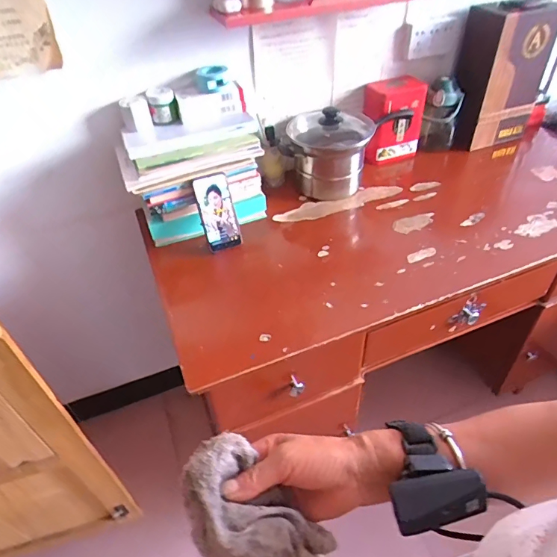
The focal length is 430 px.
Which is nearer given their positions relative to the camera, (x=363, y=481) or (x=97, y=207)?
(x=363, y=481)

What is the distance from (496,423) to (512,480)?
4.4 centimetres

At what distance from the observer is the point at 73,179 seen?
3.544ft

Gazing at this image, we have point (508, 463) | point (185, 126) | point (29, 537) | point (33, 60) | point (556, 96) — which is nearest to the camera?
point (508, 463)

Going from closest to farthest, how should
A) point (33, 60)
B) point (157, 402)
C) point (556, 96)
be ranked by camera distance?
point (33, 60) → point (556, 96) → point (157, 402)

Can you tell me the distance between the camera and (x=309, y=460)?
349 millimetres

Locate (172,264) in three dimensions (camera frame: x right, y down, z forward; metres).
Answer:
(-0.251, -0.033, 1.013)

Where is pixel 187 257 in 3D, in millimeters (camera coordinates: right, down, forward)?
(-215, -50, 1003)

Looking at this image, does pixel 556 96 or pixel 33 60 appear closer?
pixel 33 60

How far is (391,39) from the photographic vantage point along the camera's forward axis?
38.44 inches

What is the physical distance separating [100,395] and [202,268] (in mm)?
766

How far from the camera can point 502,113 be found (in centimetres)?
109.9

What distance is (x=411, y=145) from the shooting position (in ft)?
3.860

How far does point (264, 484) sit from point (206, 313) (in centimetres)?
78.0

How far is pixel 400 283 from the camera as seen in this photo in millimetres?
844

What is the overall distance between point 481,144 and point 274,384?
3.085 ft

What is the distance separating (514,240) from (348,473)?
748 mm

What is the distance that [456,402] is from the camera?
147.1cm

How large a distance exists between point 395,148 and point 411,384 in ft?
2.572

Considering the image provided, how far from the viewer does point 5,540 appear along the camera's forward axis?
1.040 metres

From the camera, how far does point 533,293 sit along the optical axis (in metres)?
0.997

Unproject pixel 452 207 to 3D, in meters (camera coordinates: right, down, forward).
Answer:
(0.411, -0.168, 1.005)

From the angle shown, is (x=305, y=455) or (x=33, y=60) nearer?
(x=305, y=455)
